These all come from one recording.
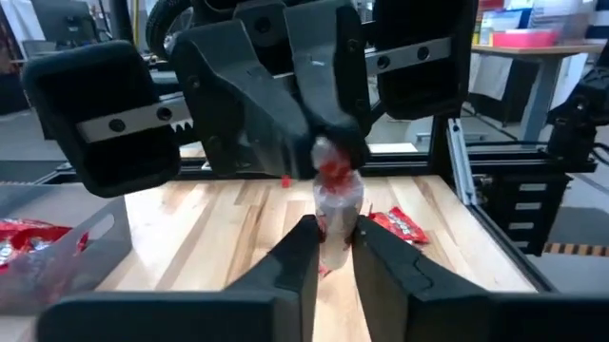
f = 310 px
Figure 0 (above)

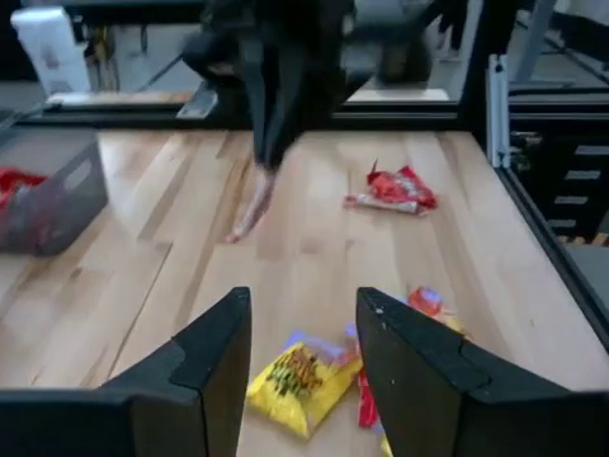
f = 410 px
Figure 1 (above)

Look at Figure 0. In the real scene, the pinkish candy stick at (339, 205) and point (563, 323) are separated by 5.3 centimeters, point to point.
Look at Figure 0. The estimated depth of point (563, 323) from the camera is 3.5 centimeters.
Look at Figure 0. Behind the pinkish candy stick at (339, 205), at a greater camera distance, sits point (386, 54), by 5.7 centimeters.
